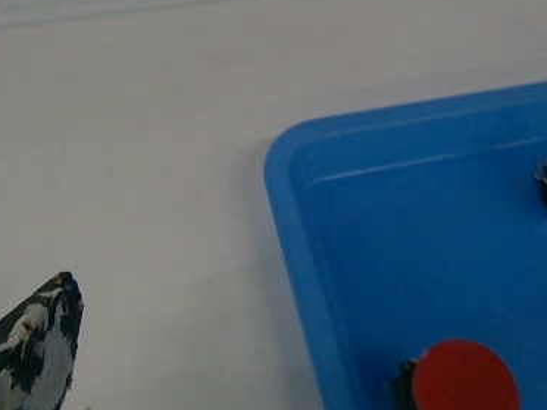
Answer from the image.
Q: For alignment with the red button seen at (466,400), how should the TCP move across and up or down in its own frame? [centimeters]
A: 5.8 centimeters right / 11.2 centimeters down.
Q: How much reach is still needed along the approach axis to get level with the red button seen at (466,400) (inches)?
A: 2.4 inches.
